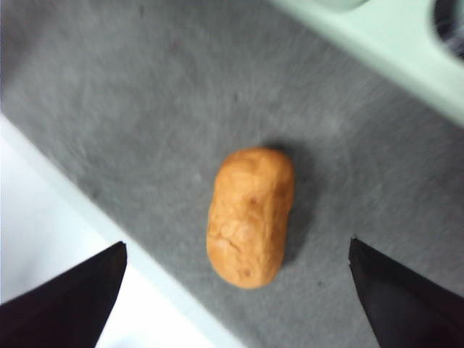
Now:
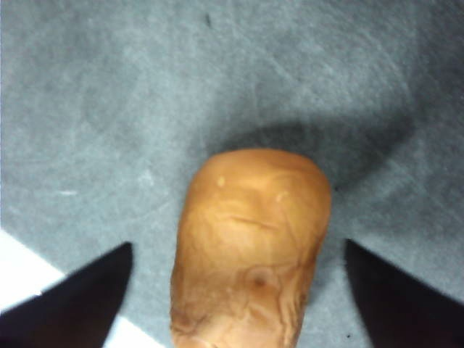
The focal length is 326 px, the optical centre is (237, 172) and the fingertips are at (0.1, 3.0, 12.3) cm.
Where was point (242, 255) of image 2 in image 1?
[244, 188]
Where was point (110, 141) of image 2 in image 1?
[180, 157]
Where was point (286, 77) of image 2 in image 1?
[274, 122]
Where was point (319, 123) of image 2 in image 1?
[292, 144]
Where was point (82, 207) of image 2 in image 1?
[157, 197]
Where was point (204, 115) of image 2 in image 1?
[231, 142]
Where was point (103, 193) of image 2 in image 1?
[171, 188]
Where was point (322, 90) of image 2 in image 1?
[293, 128]
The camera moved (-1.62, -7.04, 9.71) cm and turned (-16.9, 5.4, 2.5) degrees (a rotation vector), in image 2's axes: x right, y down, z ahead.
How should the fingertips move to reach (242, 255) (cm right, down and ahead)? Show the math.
Same point in image 1: (244, 188)
Lens distortion: small
With the camera's turn undone = (244, 188) rotated by (16.9, -5.4, -2.5) degrees = (211, 90)
Disparity in y = 90 - 255 = -165 px
Pixels from centre = 90 - 172 = -82 px
Depth = (focal length · move down - pixels from centre · move ahead) / disparity = (326 · (-7.04) - (-82) · 9.71) / (-165) = (-2295.04 - (-796.22)) / (-165) = -1498.82 / (-165) = 9.1 cm
Right of the camera = (x - centre x) · depth / focal length = (242 - 237) · 9.1 / 326 = 0.1 cm
Down from the camera = (y - centre y) · depth / focal length = (255 - 172) · 9.1 / 326 = 2.3 cm
Offset = (right, down, depth) - fingertips = (0.1, 2.3, 9.1) - (0.1, 3.0, 12.3) = (0.0, -0.7, -3.2) cm
Between the fingers? maybe
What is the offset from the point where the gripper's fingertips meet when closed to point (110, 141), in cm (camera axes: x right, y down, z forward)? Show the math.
Same point in image 1: (180, 157)
Lens distortion: small
With the camera's turn undone = (180, 157) rotated by (16.9, -5.4, -2.5) degrees = (140, 58)
Disparity in y = 58 - 141 = -83 px
Pixels from centre = 58 - 172 = -114 px
Depth = (focal length · move down - pixels from centre · move ahead) / disparity = (326 · (-7.04) - (-114) · 9.71) / (-83) = (-2295.04 - (-1106.94)) / (-83) = -1188.1 / (-83) = 14.3 cm
Right of the camera = (x - centre x) · depth / focal length = (110 - 237) · 14.3 / 326 = -5.6 cm
Down from the camera = (y - centre y) · depth / focal length = (141 - 172) · 14.3 / 326 = -1.4 cm
Offset = (right, down, depth) - fingertips = (-5.6, -1.4, 14.3) - (0.1, 3.0, 12.3) = (-5.7, -4.4, 2.0) cm
Between the fingers? no
